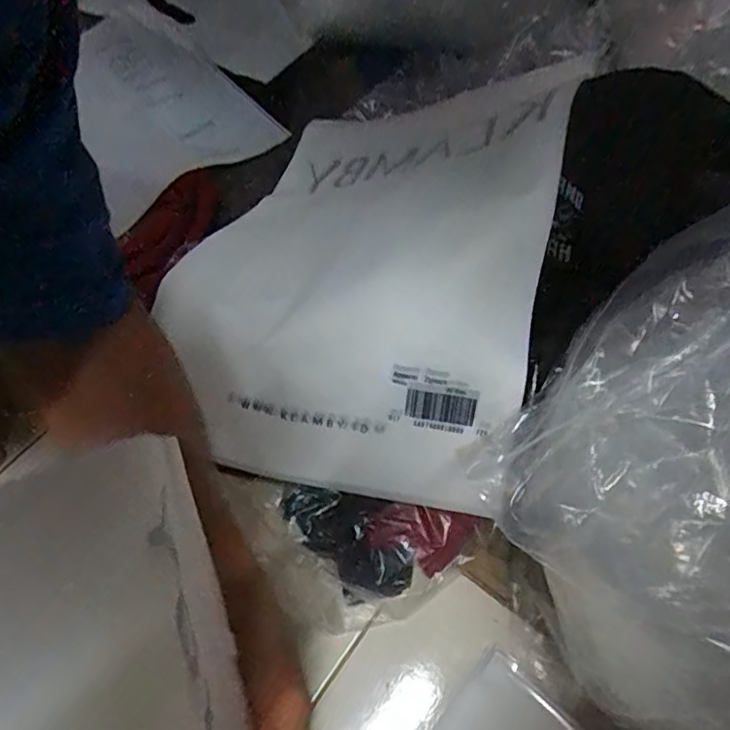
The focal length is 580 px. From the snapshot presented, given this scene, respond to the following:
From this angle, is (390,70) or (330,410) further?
(390,70)

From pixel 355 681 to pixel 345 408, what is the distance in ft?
0.605

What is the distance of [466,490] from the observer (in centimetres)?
40.5

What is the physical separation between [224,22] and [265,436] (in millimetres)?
676

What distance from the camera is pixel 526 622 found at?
1.337 feet

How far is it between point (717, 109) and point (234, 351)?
388mm

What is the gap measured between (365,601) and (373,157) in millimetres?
400

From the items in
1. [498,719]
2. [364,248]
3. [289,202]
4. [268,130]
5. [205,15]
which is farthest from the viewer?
[205,15]

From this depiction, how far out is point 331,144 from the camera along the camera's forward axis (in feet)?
1.986

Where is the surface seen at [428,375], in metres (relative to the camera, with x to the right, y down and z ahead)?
(0.043, 0.007, 0.390)

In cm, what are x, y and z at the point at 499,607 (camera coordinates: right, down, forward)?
(9.7, 17.5, 41.6)

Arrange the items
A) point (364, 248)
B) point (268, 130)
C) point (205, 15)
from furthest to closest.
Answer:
point (205, 15), point (268, 130), point (364, 248)

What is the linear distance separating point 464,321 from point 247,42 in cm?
63.2

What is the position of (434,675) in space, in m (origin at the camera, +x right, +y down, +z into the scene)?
(0.047, 0.212, 0.394)

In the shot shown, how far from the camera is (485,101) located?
1.716 ft

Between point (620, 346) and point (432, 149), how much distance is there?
0.284 metres

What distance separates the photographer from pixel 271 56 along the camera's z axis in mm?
776

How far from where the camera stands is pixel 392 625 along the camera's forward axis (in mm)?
403

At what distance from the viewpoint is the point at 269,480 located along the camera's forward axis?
0.436m

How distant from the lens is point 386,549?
414mm

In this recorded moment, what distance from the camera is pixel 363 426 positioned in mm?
410

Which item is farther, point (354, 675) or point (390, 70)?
point (390, 70)
